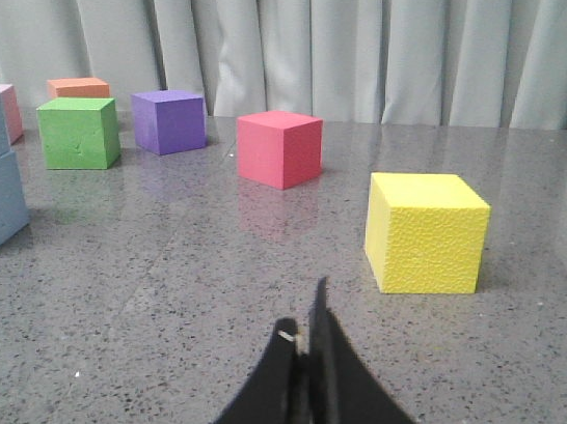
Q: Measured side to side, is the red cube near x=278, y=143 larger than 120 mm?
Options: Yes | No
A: No
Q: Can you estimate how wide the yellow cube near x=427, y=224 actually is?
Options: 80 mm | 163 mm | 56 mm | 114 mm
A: 80 mm
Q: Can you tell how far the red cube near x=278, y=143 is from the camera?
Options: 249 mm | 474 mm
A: 474 mm
